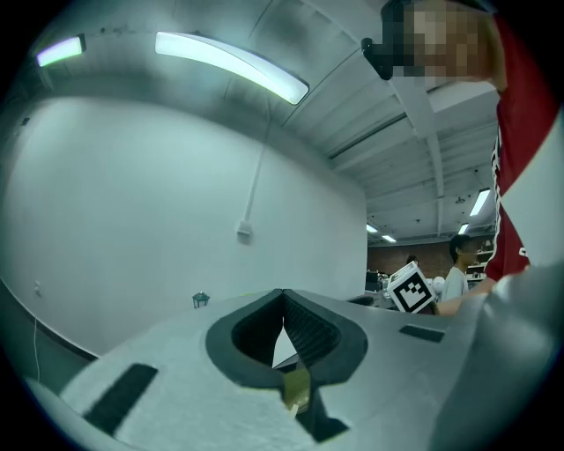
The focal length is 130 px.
Query: How far does the camera sit from pixel (396, 254), in centimetres? Answer in JSON.
Result: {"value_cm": 443.4}
Query: How much farther from the viewer is pixel (278, 199) than pixel (294, 342), in centimetres? Answer in JSON.
Result: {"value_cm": 110.0}
Query: What's the distance between pixel (315, 175) and pixel (396, 254), in centimetres? Answer in JSON.
Result: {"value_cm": 548.3}
